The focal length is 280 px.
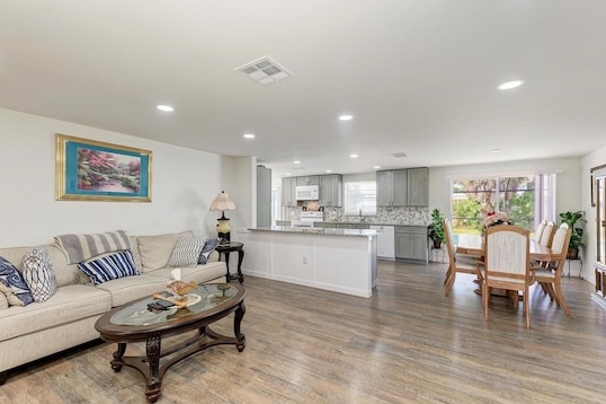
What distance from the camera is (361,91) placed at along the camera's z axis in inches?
93.0

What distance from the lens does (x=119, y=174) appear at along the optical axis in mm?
3757

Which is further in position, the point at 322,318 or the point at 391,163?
the point at 391,163

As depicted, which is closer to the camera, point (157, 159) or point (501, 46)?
point (501, 46)

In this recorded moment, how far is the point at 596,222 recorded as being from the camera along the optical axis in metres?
4.41

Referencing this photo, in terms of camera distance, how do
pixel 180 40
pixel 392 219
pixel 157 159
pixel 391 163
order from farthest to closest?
pixel 392 219
pixel 391 163
pixel 157 159
pixel 180 40

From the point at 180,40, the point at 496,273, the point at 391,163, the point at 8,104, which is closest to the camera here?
the point at 180,40

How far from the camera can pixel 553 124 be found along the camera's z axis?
10.8 feet

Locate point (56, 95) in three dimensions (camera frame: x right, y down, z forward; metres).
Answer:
(-2.15, -0.93, 2.44)

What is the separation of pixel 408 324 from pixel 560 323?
5.48 ft

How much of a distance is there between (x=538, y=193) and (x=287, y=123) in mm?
5692

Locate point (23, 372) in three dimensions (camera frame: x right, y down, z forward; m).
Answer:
(-2.21, 1.35, 2.17)

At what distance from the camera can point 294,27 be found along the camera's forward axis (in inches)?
60.0

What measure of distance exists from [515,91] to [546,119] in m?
1.12

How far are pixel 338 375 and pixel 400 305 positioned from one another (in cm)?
188

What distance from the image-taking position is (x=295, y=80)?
2.14m

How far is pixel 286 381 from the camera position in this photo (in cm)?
206

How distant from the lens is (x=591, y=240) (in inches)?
188

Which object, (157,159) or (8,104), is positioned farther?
(157,159)

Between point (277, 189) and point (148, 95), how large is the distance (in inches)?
276

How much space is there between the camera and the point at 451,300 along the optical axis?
154 inches

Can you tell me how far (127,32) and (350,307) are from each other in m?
3.47

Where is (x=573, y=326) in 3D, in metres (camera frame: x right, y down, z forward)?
(2.90, 1.33, 3.03)
